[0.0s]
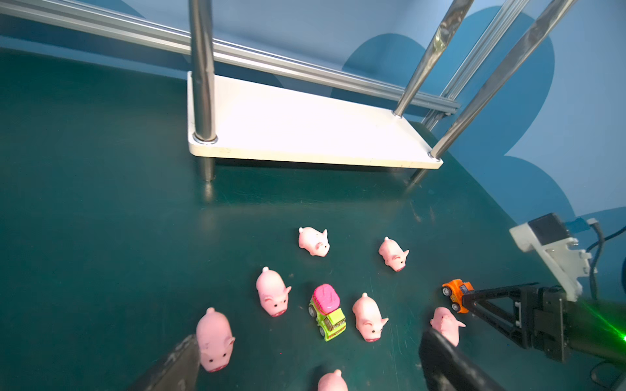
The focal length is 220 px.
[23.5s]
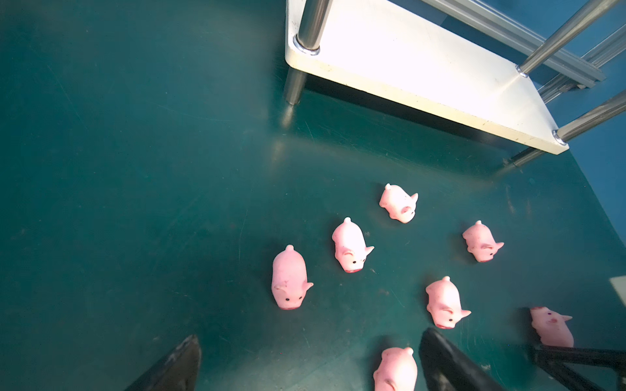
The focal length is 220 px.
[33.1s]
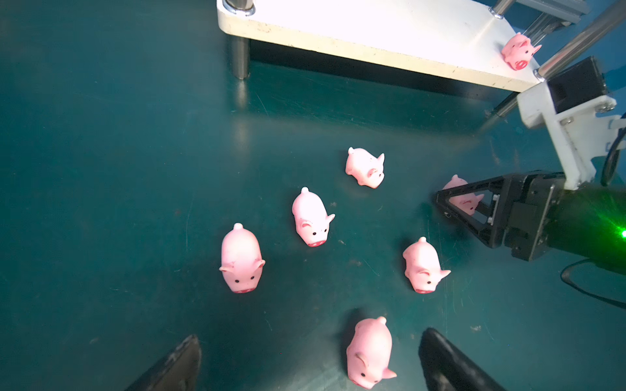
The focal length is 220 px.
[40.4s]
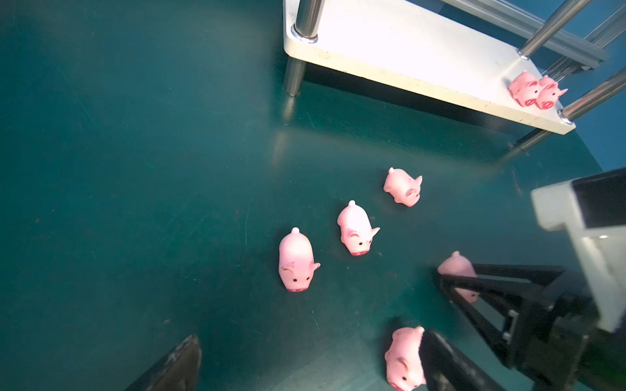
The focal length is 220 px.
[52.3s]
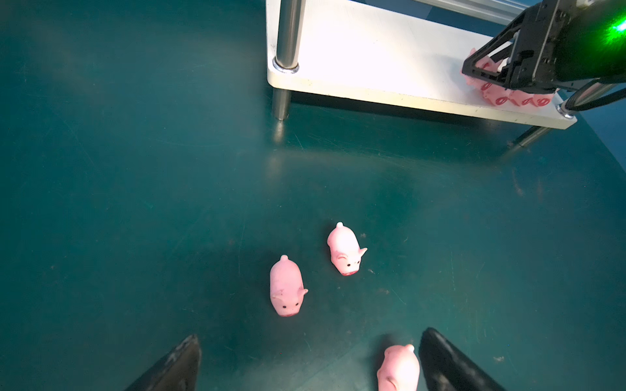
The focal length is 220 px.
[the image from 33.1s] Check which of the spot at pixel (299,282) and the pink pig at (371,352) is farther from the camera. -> The spot at pixel (299,282)
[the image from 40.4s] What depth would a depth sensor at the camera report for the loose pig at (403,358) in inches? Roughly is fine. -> ~7 inches
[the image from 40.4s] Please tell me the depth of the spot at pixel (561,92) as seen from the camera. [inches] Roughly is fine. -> ~13 inches
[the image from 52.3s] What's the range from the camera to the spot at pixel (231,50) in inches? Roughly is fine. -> ~13 inches
